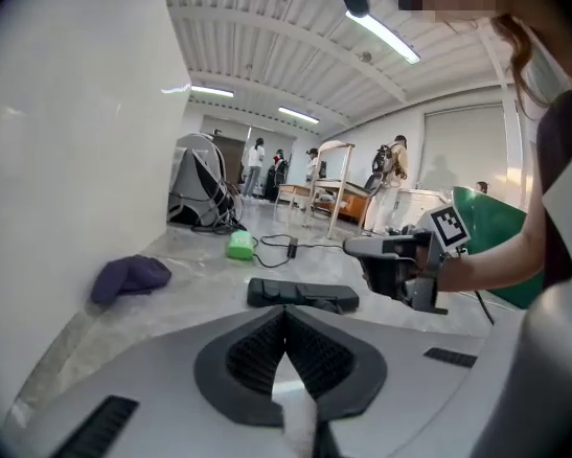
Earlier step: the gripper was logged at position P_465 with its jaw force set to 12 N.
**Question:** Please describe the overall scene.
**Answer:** This is a wide view of a bright indoor room with white walls, a ribbed white ceiling and a shiny grey floor. Several people stand in the background near chairs and other furniture, while a person's arm reaches in on the right beside a device with a black-and-white marker. A purple cloth, a bright green item and some black cables are also in view.

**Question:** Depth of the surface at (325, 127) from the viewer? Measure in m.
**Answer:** I'd estimate 4.57 meters.

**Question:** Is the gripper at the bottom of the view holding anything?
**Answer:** No, the gripper's dark jaws don't appear to be holding anything.

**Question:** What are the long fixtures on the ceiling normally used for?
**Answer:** Lighting the room

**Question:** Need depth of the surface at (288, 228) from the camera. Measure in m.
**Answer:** The depth is 1.12 meters.

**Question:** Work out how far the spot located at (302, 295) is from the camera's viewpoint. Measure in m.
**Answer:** Looks like 0.30 meters.

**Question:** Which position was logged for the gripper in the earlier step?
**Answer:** P_465

